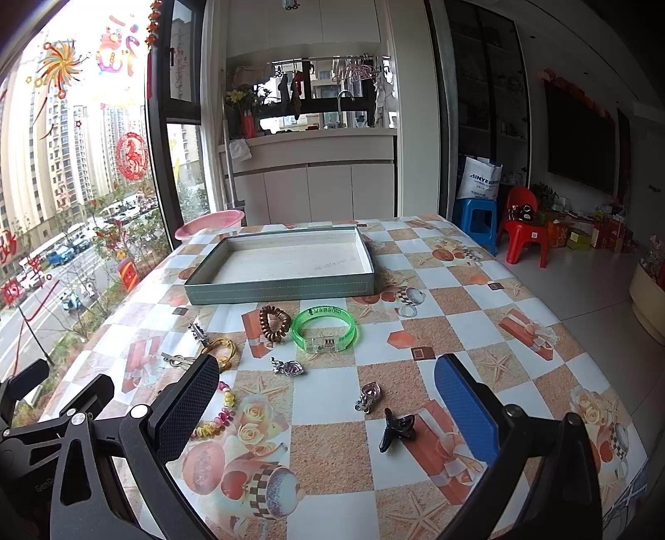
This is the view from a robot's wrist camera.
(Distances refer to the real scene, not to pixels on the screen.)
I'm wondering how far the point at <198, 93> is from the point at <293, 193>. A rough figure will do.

1046 millimetres.

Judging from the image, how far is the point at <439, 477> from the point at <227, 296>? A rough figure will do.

345 millimetres.

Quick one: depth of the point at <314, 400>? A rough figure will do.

220 millimetres.

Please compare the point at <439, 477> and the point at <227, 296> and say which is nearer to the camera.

The point at <439, 477>.

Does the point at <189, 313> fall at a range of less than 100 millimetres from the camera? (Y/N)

N.

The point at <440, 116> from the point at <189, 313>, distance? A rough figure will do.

1670 millimetres.

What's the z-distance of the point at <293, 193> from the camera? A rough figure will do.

1626 millimetres.

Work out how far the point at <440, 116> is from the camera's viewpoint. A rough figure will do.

1221 millimetres.

